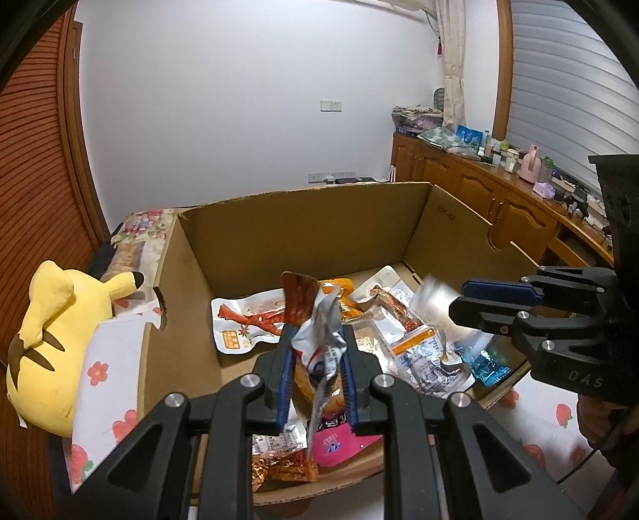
In this picture, how far from the camera is the spot at pixel 150,329? [metres]
Answer:
Roughly 0.114 meters
In this picture, how far from the camera is the spot at pixel 135,223? [metres]
Answer:
Roughly 0.931 meters
In this picture, how far from the camera is the spot at pixel 229,110? [metres]
Answer:
Roughly 1.472 meters
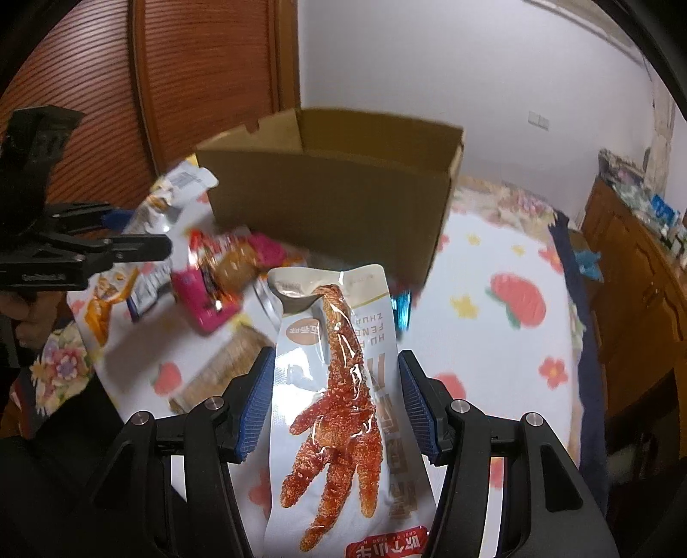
In this picture, how far from the camera is the spot at pixel 210,105? [metres]
Answer:
Roughly 0.796 meters
In this picture, how far from the camera is the spot at pixel 291,89? [metres]
Answer:
Roughly 1.755 meters
In this picture, how far from the camera is the spot at pixel 127,283? [metres]
Answer:
Roughly 0.151 meters
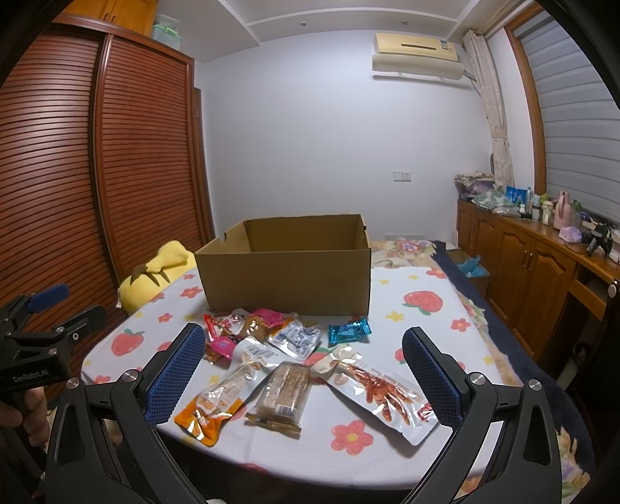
In this picture, how far from the camera is the spot at pixel 204,100? [metres]
Answer:
Roughly 2.015 meters
In this picture, how far from the camera is the spot at pixel 135,102? [metres]
Answer:
Roughly 0.737 meters
In this picture, how far from the camera is the spot at pixel 129,328? [metres]
Answer:
Roughly 0.379 meters
